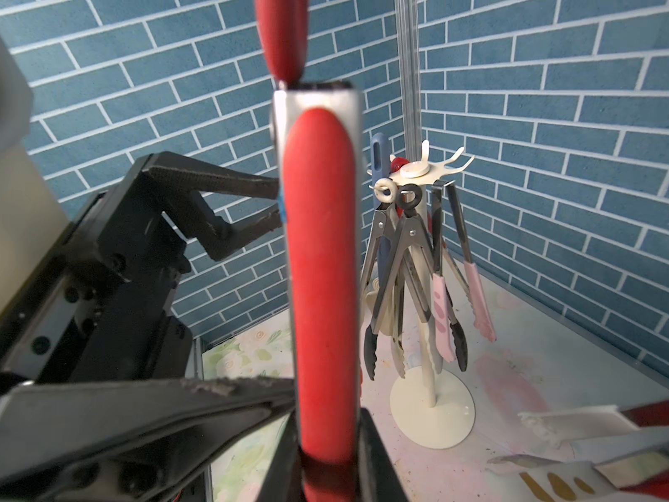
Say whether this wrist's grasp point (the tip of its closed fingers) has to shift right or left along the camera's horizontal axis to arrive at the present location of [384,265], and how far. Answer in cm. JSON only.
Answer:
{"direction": "right", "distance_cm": 5.7}

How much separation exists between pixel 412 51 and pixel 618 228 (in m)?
0.523

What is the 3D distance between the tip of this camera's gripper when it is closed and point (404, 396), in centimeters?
49.1

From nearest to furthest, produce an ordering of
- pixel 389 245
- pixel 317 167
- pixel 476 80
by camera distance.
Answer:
pixel 317 167 → pixel 389 245 → pixel 476 80

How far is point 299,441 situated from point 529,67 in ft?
2.067

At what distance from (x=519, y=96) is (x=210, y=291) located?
767 millimetres

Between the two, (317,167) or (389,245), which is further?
(389,245)

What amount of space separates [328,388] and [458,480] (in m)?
0.489

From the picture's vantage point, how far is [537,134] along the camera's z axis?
0.523 meters

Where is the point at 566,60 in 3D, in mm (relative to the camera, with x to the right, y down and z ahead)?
(346, -266, 446)

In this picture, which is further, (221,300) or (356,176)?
(221,300)

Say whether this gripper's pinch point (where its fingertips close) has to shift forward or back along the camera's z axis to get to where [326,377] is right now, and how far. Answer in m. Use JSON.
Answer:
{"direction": "back", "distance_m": 0.032}

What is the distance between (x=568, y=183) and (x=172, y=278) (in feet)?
2.041

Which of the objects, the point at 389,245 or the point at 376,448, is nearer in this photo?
the point at 376,448

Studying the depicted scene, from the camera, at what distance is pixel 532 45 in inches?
18.73

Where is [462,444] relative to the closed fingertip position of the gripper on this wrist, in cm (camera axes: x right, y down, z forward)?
(20.6, 23.3, 35.5)

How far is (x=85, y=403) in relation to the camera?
0.258 feet

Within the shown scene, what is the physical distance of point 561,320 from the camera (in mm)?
588

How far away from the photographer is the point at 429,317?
32.7 cm

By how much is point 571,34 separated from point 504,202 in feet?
0.936

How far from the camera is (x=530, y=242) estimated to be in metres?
0.620

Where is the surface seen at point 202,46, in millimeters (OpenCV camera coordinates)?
(-241, -346, 515)

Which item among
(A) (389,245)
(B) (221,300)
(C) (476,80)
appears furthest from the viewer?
(B) (221,300)

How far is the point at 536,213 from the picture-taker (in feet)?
1.915

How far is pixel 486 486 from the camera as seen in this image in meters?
0.404

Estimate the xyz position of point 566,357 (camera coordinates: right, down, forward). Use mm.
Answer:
(421, 181, 526)

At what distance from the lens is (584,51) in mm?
424
